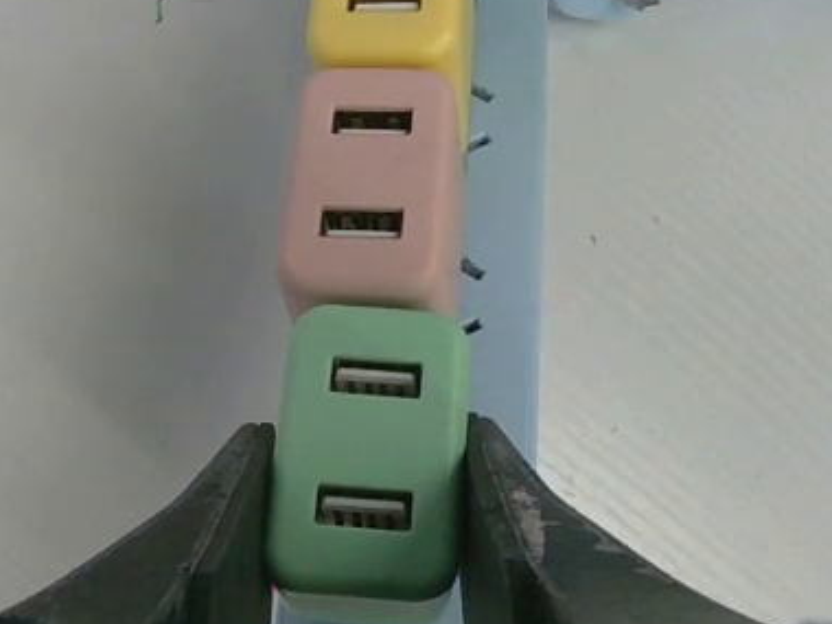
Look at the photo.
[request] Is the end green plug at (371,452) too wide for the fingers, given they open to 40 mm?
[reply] nope
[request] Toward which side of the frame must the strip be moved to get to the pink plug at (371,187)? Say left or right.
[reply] left
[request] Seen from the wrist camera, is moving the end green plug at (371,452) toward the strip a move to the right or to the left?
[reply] right
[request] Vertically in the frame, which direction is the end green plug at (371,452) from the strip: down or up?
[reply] down
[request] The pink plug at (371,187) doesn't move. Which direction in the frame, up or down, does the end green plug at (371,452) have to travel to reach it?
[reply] up
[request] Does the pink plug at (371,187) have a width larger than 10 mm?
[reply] yep
